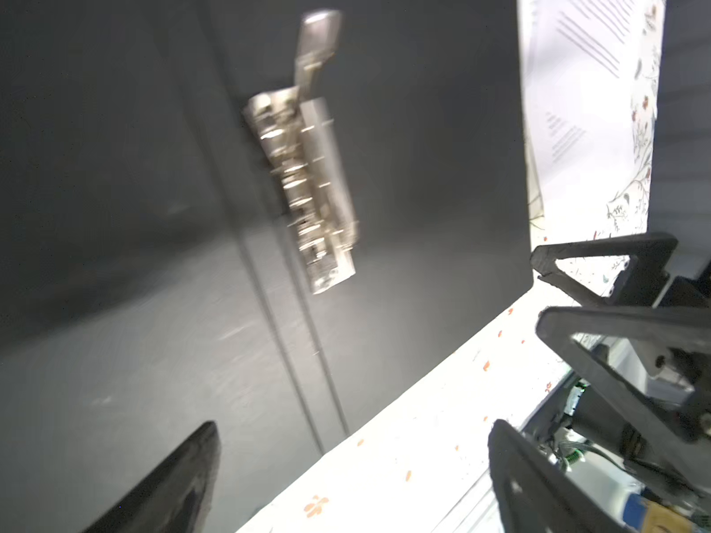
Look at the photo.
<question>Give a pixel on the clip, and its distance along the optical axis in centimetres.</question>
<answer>[302, 152], 16.1 cm</answer>
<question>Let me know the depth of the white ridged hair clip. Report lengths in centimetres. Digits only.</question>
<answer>can't see any white ridged hair clip</answer>
